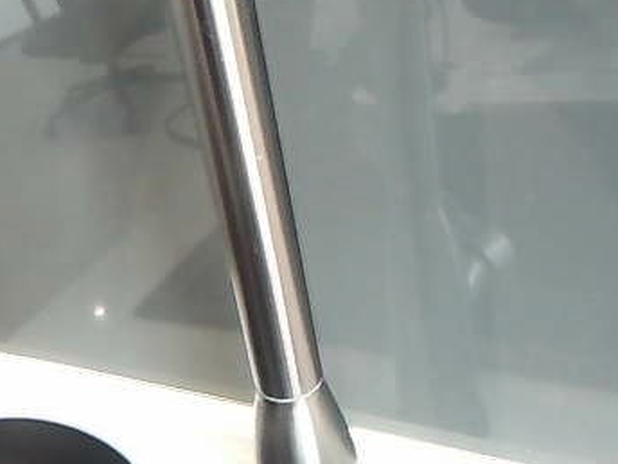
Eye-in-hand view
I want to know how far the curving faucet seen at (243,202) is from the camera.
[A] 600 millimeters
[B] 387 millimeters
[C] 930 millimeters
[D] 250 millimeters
D

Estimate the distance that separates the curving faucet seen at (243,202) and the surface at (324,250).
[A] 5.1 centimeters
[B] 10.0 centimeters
B

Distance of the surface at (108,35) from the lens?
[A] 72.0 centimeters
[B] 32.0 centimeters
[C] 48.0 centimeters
B

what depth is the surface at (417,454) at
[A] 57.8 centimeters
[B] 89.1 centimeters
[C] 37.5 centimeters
C

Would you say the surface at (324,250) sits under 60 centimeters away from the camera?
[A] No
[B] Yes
B

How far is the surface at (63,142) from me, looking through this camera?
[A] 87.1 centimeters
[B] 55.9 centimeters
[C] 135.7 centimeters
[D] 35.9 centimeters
D

